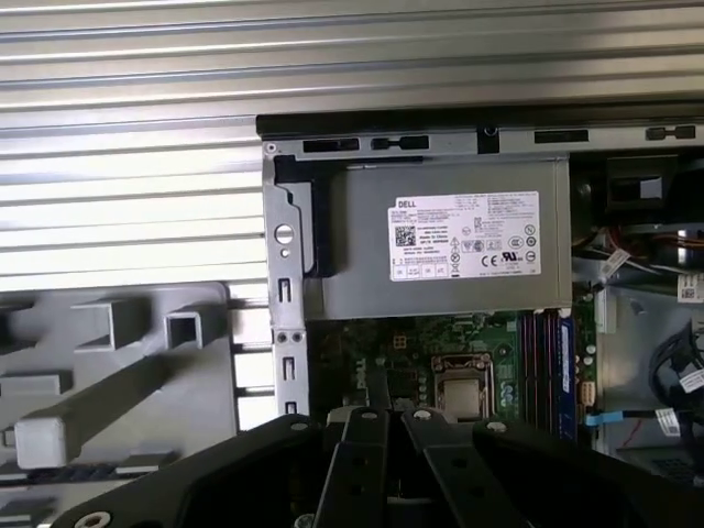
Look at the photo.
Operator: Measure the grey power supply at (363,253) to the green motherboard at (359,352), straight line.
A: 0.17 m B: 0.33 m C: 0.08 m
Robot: A
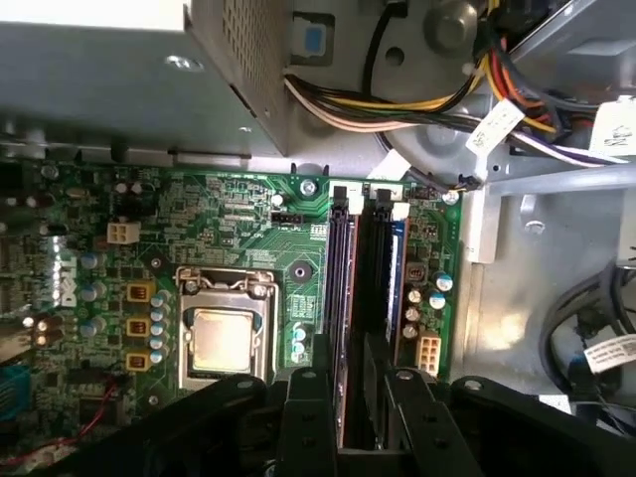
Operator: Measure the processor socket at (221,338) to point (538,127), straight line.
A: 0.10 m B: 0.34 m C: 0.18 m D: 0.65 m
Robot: C
